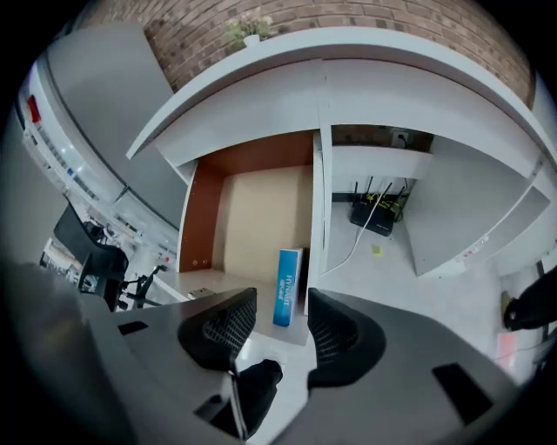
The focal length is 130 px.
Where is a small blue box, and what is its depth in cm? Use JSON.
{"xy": [286, 288], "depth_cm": 14.5}
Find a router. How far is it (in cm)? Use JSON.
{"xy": [379, 218], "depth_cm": 74.3}
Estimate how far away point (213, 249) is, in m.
0.358
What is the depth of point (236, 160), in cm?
30.9
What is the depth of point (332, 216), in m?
0.873
